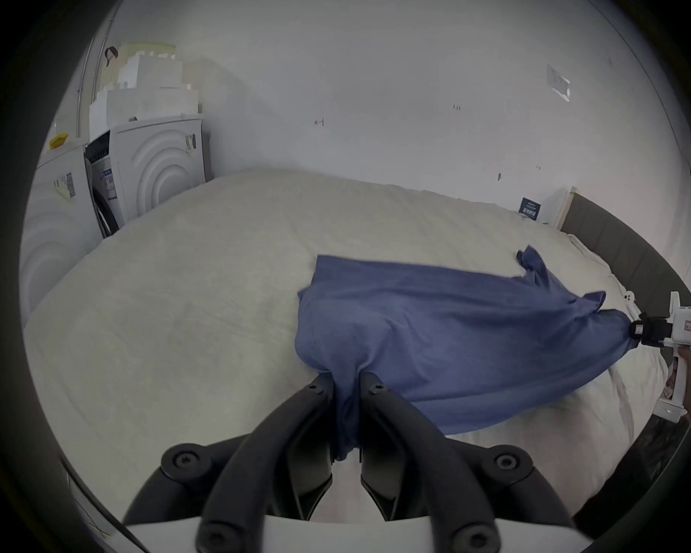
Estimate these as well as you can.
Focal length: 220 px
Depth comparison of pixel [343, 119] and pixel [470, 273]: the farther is pixel [343, 119].
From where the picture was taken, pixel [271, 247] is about 35.7 centimeters away.
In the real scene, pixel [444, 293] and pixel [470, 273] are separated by 9.9 centimeters, point to point.
